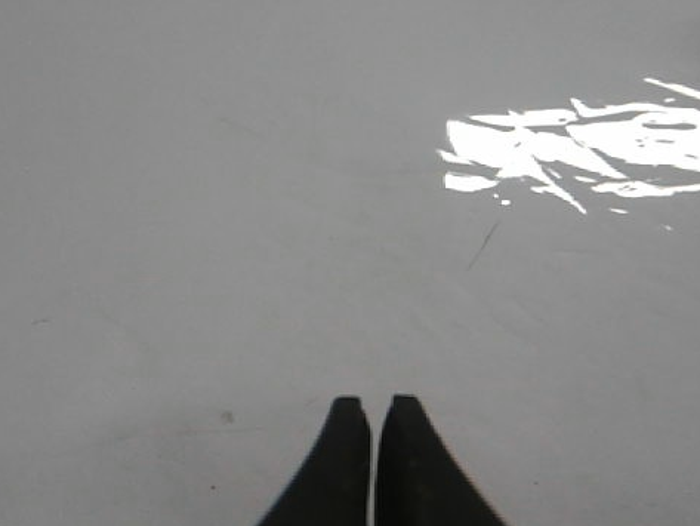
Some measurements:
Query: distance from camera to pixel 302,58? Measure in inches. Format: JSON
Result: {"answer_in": 9.3}
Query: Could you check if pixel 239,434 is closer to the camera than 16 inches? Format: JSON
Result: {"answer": true}
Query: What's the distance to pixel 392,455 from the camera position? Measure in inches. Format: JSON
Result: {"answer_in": 3.7}
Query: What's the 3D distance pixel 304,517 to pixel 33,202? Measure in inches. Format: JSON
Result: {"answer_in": 7.0}
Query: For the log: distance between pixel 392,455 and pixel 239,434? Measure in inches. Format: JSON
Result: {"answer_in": 4.3}
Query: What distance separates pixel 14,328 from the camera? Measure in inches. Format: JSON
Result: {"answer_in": 8.3}
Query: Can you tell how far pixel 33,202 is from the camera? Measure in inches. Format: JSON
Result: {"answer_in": 8.9}
